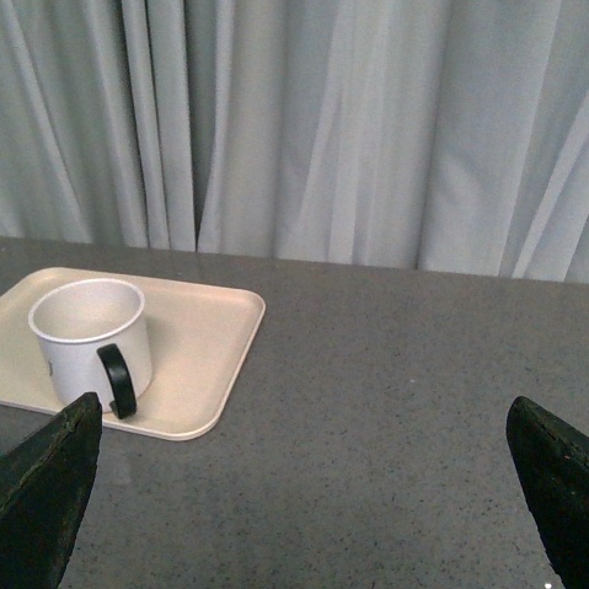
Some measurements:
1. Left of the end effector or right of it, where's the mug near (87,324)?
Looks like left.
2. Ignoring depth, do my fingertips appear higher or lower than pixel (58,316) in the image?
In the image, the fingertips appear lower than pixel (58,316).
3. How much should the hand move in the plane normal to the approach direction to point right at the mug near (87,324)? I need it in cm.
You'd move 17.6 cm left and 18.2 cm down.
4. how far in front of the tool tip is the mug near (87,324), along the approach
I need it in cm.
31.3 cm forward.
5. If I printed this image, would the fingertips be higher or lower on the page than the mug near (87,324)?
The fingertips are lower in the image.
